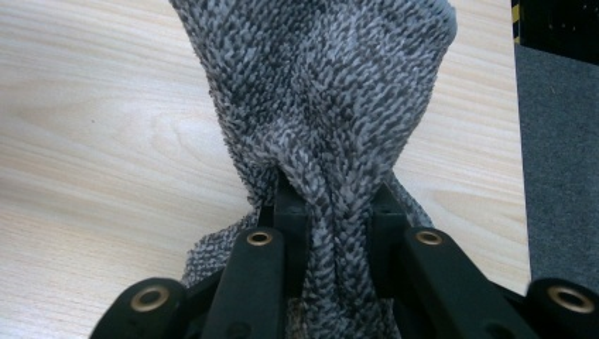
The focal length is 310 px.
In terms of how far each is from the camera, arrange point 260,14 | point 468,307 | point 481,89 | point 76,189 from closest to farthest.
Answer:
point 468,307 < point 260,14 < point 76,189 < point 481,89

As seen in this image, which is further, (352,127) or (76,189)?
(76,189)

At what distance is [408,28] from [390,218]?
0.153 ft

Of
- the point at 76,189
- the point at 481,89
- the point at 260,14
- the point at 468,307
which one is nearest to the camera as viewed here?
the point at 468,307

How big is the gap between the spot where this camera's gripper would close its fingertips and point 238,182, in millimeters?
73

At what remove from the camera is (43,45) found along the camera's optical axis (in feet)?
0.644

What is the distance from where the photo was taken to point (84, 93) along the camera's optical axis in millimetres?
185

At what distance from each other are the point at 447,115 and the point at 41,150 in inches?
9.66

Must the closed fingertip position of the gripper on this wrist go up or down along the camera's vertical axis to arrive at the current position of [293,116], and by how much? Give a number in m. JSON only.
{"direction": "up", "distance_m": 0.021}

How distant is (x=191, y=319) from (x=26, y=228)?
14.6cm

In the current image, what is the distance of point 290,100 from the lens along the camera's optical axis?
0.082 m

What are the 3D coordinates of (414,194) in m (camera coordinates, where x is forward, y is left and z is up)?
(0.179, -0.067, -0.015)

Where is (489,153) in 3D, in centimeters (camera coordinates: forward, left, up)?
(19.4, -12.1, 1.0)

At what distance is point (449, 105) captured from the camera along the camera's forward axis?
206 mm

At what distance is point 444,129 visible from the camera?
19.9 cm

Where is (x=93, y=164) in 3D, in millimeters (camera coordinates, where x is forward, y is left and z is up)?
(169, 114, 3)

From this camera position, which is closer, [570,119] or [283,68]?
[283,68]

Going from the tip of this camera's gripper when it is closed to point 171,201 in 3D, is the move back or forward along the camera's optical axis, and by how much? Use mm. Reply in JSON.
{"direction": "forward", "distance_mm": 53}

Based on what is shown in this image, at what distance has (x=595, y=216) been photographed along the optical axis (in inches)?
38.94

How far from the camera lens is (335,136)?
0.253ft

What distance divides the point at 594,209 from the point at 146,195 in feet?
4.410

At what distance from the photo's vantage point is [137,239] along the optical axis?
156 millimetres

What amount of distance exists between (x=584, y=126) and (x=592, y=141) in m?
0.064

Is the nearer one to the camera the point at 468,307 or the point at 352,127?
the point at 468,307

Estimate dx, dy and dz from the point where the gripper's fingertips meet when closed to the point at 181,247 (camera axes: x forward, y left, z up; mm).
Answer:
(44, 69, -34)

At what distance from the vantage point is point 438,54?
78 millimetres

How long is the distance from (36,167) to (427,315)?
0.660 feet
